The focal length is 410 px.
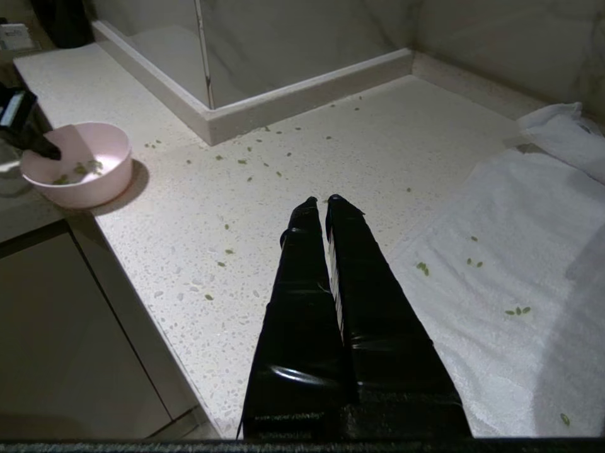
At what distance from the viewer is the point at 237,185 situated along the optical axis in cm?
49.9

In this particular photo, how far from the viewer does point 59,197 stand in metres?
0.43

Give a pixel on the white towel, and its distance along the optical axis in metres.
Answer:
[553, 252], 0.418 metres

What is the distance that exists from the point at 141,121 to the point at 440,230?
0.45m

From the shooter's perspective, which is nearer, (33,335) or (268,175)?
(268,175)

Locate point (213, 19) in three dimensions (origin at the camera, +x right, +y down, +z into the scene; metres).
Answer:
(-0.106, -0.247, 0.481)

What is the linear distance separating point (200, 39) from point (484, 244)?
40.2 cm

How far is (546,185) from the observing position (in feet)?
1.60

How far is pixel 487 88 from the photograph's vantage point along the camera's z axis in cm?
64.9

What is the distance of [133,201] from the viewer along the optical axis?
47.4 centimetres

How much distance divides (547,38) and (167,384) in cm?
92.7

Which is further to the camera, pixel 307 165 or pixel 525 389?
pixel 307 165

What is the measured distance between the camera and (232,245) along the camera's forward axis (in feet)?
1.40

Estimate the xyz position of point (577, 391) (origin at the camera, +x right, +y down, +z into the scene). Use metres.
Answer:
(0.208, 0.126, 0.310)

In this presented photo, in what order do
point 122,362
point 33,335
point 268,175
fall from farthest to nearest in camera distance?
point 122,362
point 33,335
point 268,175

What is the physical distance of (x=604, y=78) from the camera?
53.4cm

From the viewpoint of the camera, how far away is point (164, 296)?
38.0 centimetres

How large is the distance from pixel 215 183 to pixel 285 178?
0.283 ft
